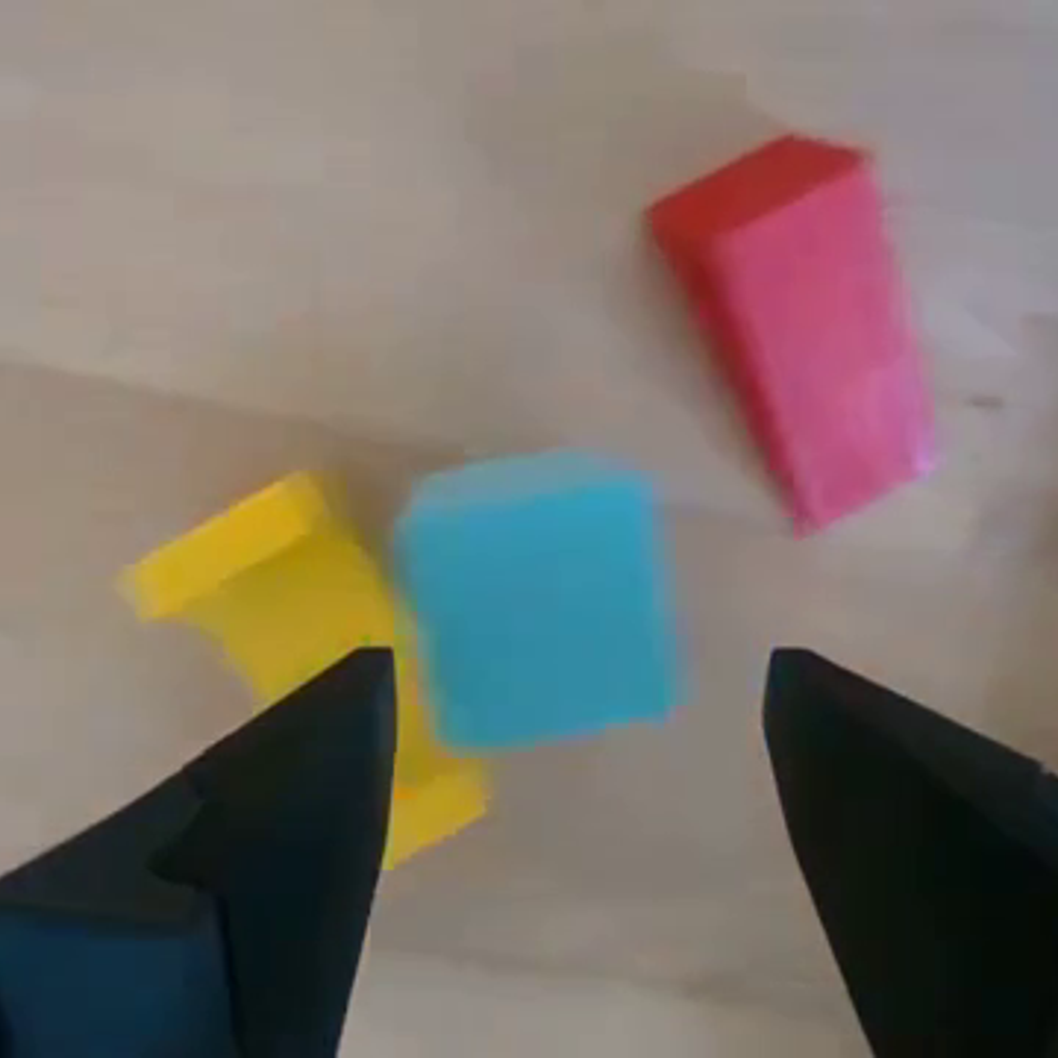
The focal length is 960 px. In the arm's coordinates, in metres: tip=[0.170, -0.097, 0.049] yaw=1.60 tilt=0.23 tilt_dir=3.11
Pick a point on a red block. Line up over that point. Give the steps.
Red block: pixel (768, 230)
Where the gripper would land: (582, 645)
Offset right in the image ≈ 0.029 m
Offset up in the image ≈ 0.057 m
Image right, in the arm's axes = (cos(yaw), sin(yaw)) = (cos(1.60), sin(1.60)) = (-0.029, 1.000)
Image up, in the arm's axes = (-sin(yaw), cos(yaw)) = (-1.000, -0.029)
Move = offset right · image right + offset up · image up = 0.029 · (-0.029, 1.000) + 0.057 · (-1.000, -0.029) = (-0.058, 0.027) m
New position = tip + move = (0.170, -0.097) + (-0.058, 0.027) = (0.112, -0.070) m
Distance to move = √((-0.058)² + 0.027²) = 0.064 m
Already lined up (within 0.02 m)? 0.064 ≥ 0.02, so no
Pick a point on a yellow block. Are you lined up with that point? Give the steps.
Yellow block: pixel (271, 577)
Where the gripper would land: (582, 645)
Offset right in the image ≈ -0.044 m
Offset up in the image ≈ 0.008 m
Image right, in the arm's axes = (cos(yaw), sin(yaw)) = (cos(1.60), sin(1.60)) = (-0.029, 1.000)
Image up, in the arm's axes = (-sin(yaw), cos(yaw)) = (-1.000, -0.029)
Move = offset right · image right + offset up · image up = -0.044 · (-0.029, 1.000) + 0.008 · (-1.000, -0.029) = (-0.007, -0.044) m
New position = tip + move = (0.170, -0.097) + (-0.007, -0.044) = (0.163, -0.141) m
Distance to move = √((-0.007)² + (-0.044)²) = 0.045 m
Lined up (within 0.02 m)? 0.045 ≥ 0.02, so no
